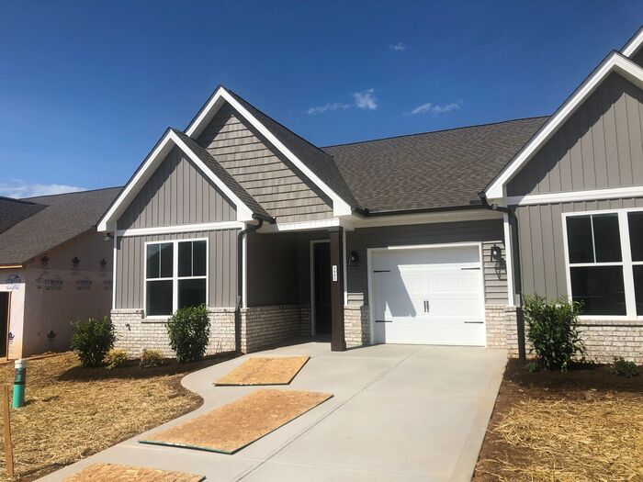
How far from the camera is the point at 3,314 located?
16.2 meters

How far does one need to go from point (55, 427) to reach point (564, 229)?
30.7ft

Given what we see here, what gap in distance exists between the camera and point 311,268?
1449 cm

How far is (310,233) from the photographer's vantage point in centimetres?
1458

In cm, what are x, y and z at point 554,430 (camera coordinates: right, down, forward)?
(270, 219, 550)

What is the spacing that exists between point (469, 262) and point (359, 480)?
796 centimetres

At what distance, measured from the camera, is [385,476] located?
175 inches

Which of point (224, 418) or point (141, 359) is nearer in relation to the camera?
point (224, 418)

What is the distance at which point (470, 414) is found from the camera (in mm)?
6168

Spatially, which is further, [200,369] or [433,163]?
[433,163]

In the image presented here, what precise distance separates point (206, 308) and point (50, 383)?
361cm

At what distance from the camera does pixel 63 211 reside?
66.7 feet

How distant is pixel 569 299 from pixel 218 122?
10.2m

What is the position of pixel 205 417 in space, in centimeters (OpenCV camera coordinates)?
(-161, 245, 658)

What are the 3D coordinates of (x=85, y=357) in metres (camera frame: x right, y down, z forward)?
(-5.63, 2.79, 11.34)

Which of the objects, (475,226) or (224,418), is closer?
(224,418)

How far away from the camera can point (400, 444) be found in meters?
5.24

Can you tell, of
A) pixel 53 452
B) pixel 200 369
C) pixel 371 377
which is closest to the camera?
pixel 53 452

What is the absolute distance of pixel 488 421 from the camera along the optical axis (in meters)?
5.84

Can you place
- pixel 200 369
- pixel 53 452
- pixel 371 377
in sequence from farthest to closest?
pixel 200 369 → pixel 371 377 → pixel 53 452

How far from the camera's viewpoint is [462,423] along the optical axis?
584 cm

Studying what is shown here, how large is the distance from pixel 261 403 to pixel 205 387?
6.12 ft

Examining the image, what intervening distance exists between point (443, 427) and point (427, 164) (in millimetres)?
9680
